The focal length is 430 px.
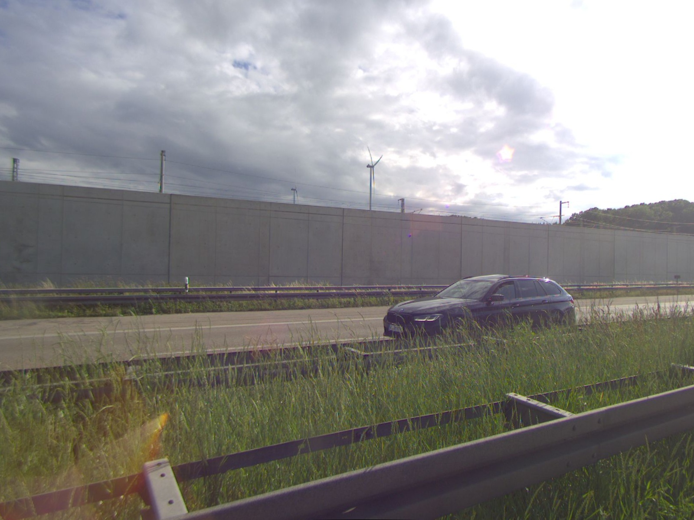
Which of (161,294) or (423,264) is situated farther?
(423,264)

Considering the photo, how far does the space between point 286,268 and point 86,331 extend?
1534 centimetres

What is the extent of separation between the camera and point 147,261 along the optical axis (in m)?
22.2

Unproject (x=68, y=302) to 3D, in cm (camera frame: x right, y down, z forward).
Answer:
(-985, 144, 1565)

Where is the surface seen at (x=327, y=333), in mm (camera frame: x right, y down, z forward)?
(-452, 1693, 10170)

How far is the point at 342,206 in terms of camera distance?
27.3 metres

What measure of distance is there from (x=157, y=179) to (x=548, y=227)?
38578 mm

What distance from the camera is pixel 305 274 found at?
26.1m

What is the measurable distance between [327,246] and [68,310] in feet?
47.5

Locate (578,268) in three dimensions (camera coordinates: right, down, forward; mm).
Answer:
(21534, 734, 38643)

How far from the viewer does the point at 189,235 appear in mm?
23056

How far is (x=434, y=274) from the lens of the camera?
30781 millimetres

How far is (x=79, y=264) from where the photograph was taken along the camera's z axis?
20834 mm

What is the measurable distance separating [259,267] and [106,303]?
31.5 ft

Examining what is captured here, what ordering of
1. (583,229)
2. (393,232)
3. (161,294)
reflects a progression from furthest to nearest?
(583,229) > (393,232) > (161,294)

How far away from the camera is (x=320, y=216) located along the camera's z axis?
87.1 feet

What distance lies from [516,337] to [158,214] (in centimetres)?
2092

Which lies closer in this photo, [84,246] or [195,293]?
[195,293]

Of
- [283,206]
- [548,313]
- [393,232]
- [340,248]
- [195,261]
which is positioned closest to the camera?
[548,313]

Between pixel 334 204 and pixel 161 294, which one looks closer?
pixel 161 294

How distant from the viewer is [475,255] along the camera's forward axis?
3257 cm

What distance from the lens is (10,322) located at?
41.1 feet

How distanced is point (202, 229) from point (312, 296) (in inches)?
310
